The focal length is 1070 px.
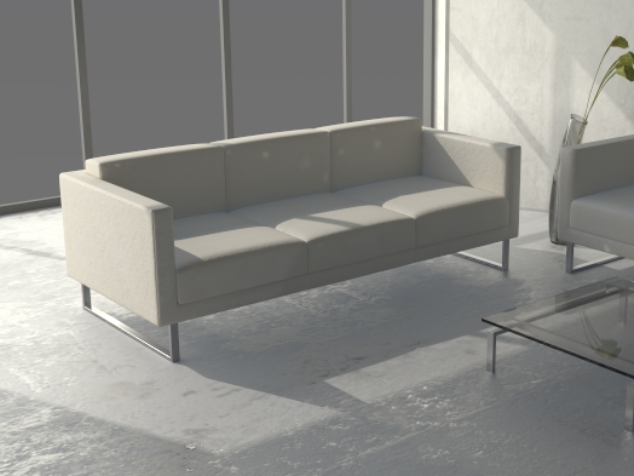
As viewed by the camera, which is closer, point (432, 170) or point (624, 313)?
point (624, 313)

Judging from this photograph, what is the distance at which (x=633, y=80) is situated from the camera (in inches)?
196

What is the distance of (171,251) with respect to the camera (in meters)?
3.92

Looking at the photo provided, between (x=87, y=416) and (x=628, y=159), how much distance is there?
9.22 feet

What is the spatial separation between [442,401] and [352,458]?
0.50m

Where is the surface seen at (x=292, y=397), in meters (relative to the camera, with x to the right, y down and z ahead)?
(-0.08, 0.55, 3.70)

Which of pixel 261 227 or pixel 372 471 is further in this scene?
pixel 261 227

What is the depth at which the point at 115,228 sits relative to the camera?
4108 millimetres

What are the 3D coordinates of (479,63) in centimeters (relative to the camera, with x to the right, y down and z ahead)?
(97, -104, 634)

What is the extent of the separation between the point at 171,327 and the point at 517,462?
4.69ft

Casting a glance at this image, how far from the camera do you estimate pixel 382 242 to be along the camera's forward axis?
448cm

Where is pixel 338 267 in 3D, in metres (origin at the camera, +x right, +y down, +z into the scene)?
(0.09, 0.12, 4.40)

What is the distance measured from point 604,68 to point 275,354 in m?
2.62

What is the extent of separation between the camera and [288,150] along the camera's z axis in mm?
4846

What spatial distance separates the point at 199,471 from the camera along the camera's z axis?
3221 mm

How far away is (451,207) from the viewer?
471 cm

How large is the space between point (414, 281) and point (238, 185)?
35.7 inches

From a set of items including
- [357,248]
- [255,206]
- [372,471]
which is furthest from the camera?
[255,206]

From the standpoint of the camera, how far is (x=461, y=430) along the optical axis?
3420mm

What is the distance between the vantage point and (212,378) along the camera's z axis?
3.89 metres

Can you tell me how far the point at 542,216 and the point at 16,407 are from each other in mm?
3281

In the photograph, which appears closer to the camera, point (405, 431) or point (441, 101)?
point (405, 431)

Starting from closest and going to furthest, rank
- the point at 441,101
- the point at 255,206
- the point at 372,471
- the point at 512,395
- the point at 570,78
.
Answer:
the point at 372,471
the point at 512,395
the point at 255,206
the point at 570,78
the point at 441,101
